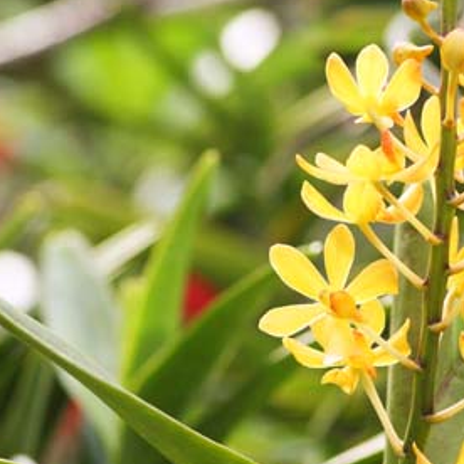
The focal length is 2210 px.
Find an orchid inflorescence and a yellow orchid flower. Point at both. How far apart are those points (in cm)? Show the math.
Orchid inflorescence: at (441, 209), depth ~ 54.9 cm
Yellow orchid flower: at (330, 288), depth ~ 56.4 cm
Difference in the image plane ~ 3.4 cm
Depth difference = 56.4 - 54.9 = 1.5 cm
Total distance = sqrt(difference in the image plane**2 + depth difference**2) = sqrt(3.4**2 + 1.5**2) = 3.7 cm
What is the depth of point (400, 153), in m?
0.562
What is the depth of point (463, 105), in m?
0.553
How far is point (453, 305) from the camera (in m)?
0.567
